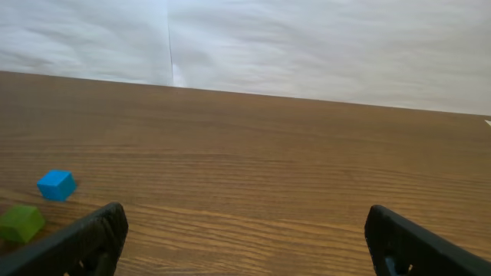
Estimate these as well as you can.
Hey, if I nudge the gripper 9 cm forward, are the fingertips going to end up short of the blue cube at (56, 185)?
Yes
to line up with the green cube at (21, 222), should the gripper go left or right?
Left
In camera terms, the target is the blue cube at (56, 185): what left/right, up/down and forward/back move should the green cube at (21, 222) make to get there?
0 cm right, 3 cm up and 5 cm forward
